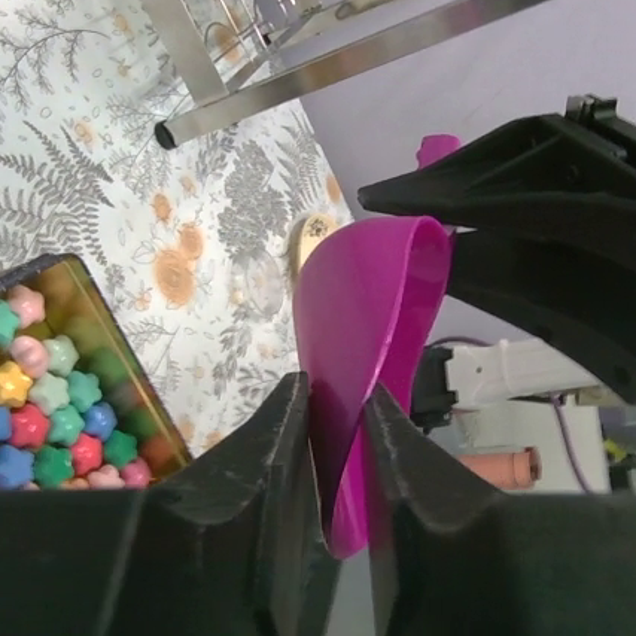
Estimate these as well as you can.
how far left-right is the purple scoop at 370,289 relative to the hand
Right: 8 millimetres

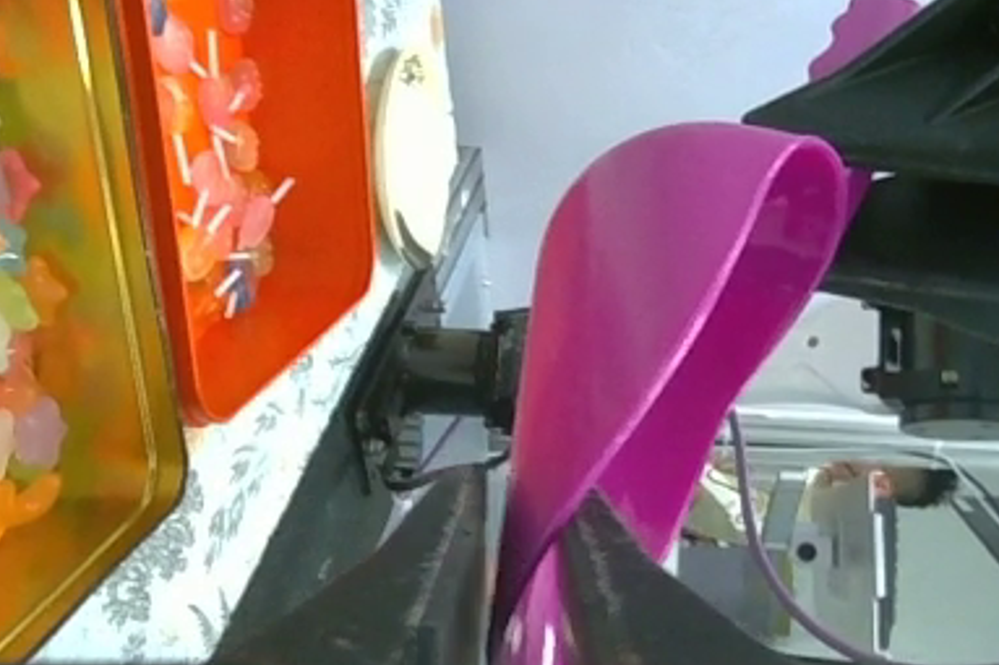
how far left-right is the purple scoop at 689,249 relative to the hand
Right: 25 millimetres

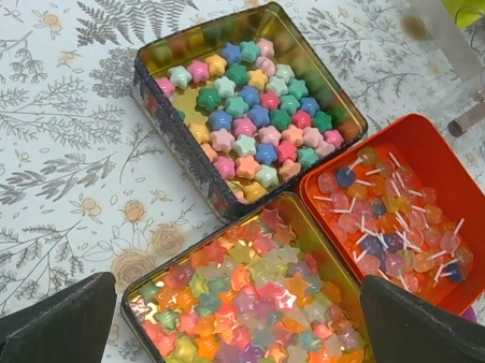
how far left-right is the gold-lined tin at 310,240 relative to the hand
Right: 63 millimetres

